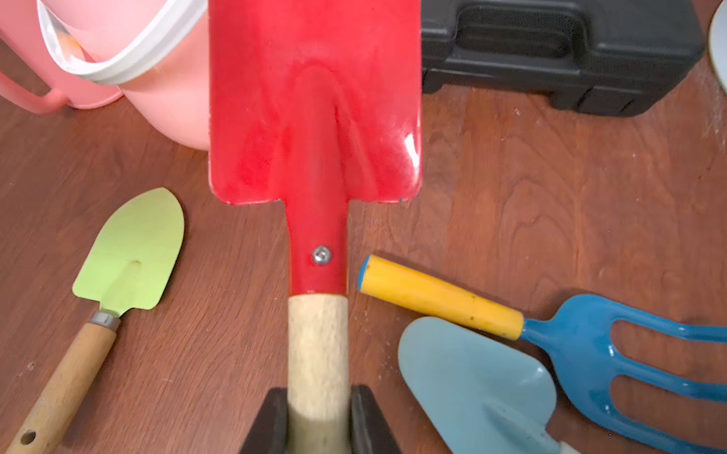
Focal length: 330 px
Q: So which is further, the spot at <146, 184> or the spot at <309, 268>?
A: Comparing how far the spot at <146, 184> and the spot at <309, 268> are from the camera, the farther is the spot at <146, 184>.
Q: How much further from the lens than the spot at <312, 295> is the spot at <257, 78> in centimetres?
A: Relative to the spot at <312, 295>, the spot at <257, 78> is further back by 2.4 cm.
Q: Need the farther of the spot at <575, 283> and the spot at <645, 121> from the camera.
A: As for the spot at <575, 283> and the spot at <645, 121>, the farther away is the spot at <645, 121>.
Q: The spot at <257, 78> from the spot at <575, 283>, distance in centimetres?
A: From the spot at <257, 78> to the spot at <575, 283> it is 24.2 cm.
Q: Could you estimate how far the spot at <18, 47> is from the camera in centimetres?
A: The spot at <18, 47> sits 25.4 cm from the camera.
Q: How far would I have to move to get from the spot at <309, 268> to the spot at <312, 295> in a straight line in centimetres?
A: The actual distance between the spot at <309, 268> and the spot at <312, 295> is close to 0.7 cm.
